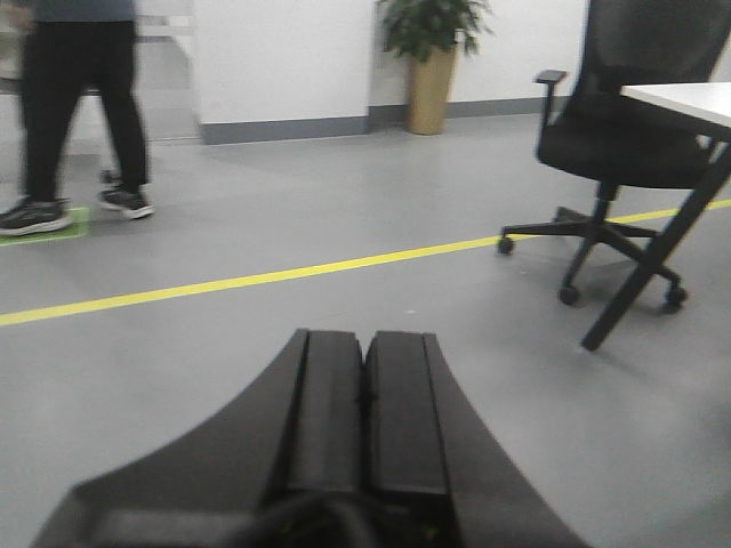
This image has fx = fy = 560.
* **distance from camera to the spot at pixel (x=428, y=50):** 3.67 m
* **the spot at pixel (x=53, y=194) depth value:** 2.09 m
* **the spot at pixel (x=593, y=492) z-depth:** 1.16 m
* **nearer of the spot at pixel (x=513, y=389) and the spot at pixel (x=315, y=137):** The spot at pixel (x=513, y=389)
